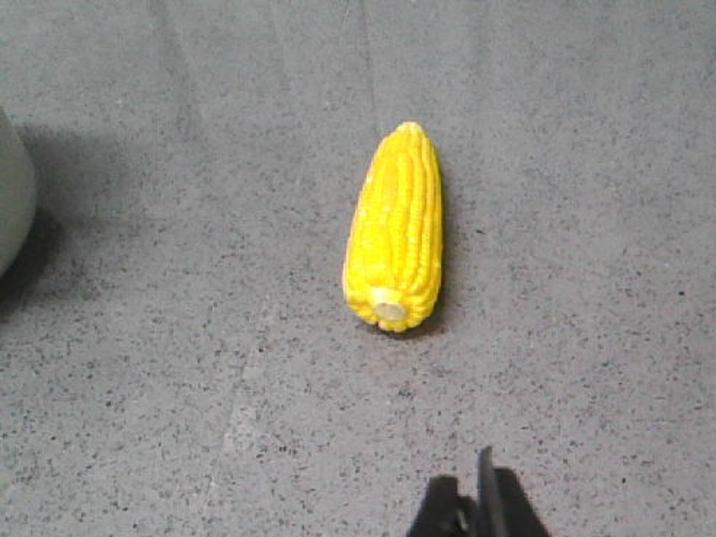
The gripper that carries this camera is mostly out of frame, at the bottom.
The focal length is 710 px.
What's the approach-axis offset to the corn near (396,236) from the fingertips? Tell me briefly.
Looks like 10.6 in.
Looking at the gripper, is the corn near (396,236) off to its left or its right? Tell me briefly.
Going by the photo, left.
